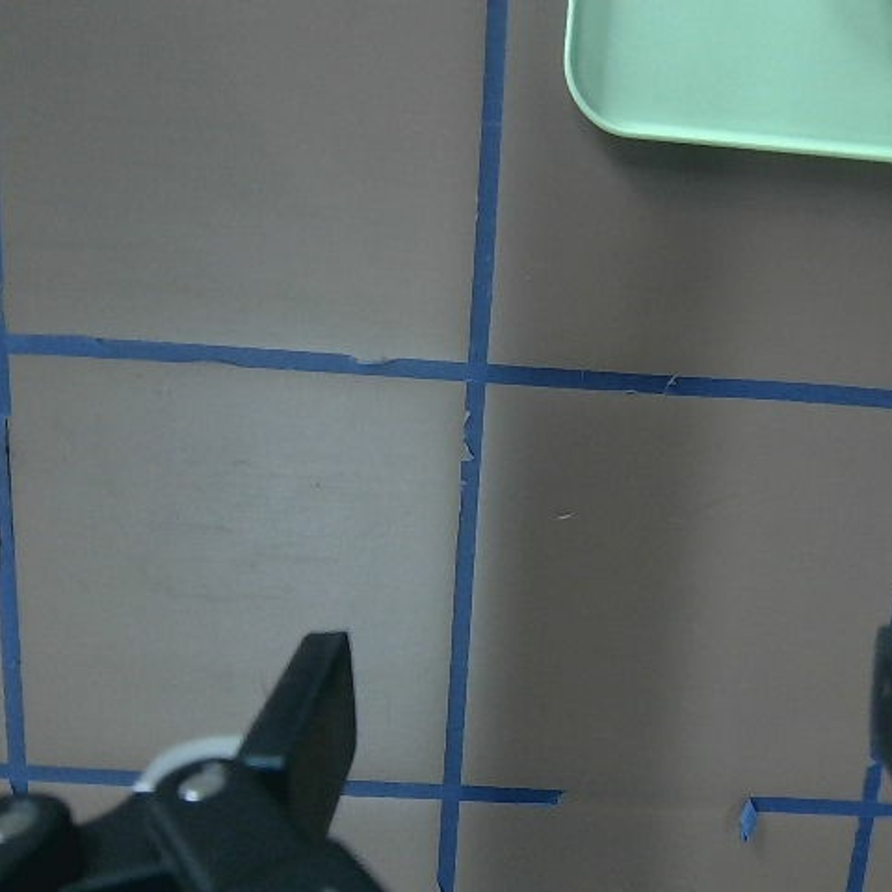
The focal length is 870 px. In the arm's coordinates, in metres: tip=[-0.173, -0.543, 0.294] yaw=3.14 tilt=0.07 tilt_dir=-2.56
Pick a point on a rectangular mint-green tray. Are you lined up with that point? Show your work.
Rectangular mint-green tray: pixel (850, 78)
Where the gripper would land: (552, 423)
Error right in the picture ≈ 0.145 m
Error up in the picture ≈ 0.164 m
Picture right, in the arm's axes = (cos(yaw), sin(yaw)) = (cos(3.14), sin(3.14)) = (-1.000, 0.002)
Picture up, in the arm's axes = (-sin(yaw), cos(yaw)) = (-0.002, -1.000)
Move = error right * picture right + error up * picture up = 0.145 * (-1.000, 0.002) + 0.164 * (-0.002, -1.000) = (-0.145, -0.164) m
New position = tip + move = (-0.173, -0.543) + (-0.145, -0.164) = (-0.318, -0.707) m
Length of the move = sqrt((-0.145)^2 + (-0.164)^2) = 0.219 m
Lined up (within 0.02 m)? 0.219 >= 0.02, so no
